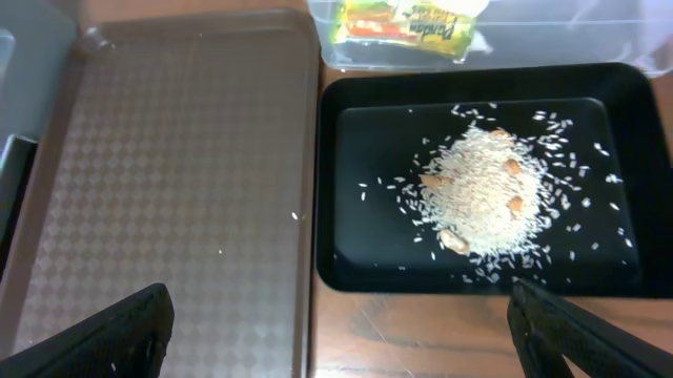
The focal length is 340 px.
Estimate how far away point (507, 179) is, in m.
0.301
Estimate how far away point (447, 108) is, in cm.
32.8
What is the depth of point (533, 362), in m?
0.084
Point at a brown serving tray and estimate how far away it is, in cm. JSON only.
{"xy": [169, 194], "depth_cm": 34.7}
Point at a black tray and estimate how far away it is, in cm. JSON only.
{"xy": [382, 111], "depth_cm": 33.7}
